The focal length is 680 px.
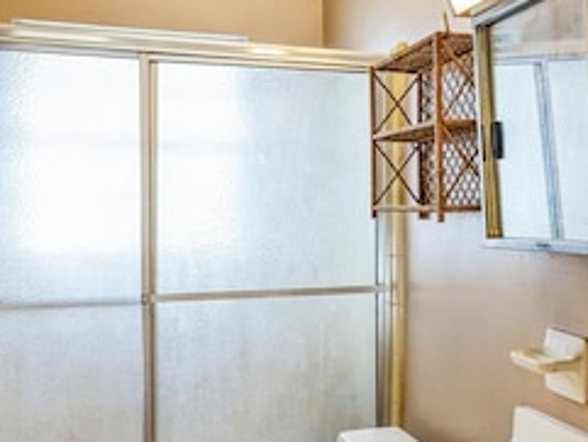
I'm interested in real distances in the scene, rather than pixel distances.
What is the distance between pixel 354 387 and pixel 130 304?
771mm

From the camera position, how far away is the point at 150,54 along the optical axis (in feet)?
6.76

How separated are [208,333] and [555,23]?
137cm

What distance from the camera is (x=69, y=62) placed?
6.60 ft

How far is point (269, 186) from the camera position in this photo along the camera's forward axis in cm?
218

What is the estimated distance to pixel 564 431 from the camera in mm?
1324

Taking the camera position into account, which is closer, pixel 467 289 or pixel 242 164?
pixel 467 289

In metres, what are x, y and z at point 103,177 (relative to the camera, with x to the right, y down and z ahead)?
(-0.55, -0.13, 2.03)

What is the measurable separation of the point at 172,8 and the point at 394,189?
1.26m

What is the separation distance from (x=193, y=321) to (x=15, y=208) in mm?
604

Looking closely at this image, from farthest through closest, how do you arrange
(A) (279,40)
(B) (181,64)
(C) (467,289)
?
1. (A) (279,40)
2. (B) (181,64)
3. (C) (467,289)

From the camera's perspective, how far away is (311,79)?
7.25ft

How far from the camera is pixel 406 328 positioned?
85.6 inches

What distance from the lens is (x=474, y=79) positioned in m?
1.55

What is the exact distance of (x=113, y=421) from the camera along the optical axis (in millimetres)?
2050

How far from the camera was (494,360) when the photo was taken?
5.39ft

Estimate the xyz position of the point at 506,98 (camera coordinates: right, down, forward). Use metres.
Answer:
(0.45, -0.26, 1.40)

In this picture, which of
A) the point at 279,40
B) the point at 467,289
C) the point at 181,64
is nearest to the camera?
the point at 467,289

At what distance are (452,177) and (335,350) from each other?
786 mm

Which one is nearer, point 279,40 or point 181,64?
point 181,64

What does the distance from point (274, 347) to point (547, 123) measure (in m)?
1.21

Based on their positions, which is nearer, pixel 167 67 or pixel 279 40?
pixel 167 67

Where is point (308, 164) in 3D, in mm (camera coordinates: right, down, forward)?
(55, -183, 2212)
